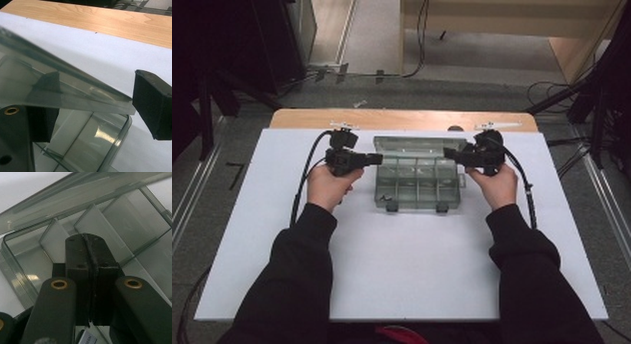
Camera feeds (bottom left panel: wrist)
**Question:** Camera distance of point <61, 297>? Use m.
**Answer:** 0.067

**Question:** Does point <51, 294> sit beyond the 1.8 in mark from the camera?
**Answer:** Yes

